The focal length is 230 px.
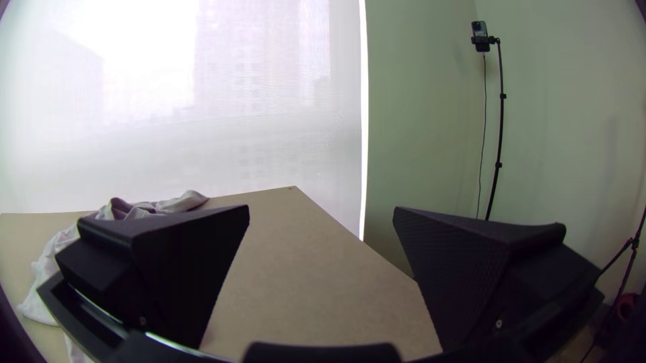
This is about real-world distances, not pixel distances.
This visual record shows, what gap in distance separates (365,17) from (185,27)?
56.1 cm

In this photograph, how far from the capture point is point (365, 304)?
0.691 ft

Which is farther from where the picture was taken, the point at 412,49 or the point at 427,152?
the point at 427,152

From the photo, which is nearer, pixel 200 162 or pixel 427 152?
pixel 200 162

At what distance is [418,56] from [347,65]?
33.6 centimetres

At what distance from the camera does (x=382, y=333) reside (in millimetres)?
169

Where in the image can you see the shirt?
(50, 259)

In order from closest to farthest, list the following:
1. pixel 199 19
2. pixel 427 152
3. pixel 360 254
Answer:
pixel 360 254
pixel 199 19
pixel 427 152

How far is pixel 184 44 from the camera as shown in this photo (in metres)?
0.459

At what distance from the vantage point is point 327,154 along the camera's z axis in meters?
0.694

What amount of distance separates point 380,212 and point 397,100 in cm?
41.8

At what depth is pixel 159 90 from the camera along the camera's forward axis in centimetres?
45.1

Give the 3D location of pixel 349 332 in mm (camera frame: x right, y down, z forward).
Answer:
(27, 175, 174)

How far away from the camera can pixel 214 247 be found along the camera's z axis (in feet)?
0.237

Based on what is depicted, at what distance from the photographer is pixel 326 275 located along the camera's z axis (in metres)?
0.264

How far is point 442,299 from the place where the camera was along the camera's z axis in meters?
0.061

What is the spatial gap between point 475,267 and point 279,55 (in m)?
0.628

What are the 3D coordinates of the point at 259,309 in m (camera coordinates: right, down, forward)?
(-0.068, 0.171, 0.204)
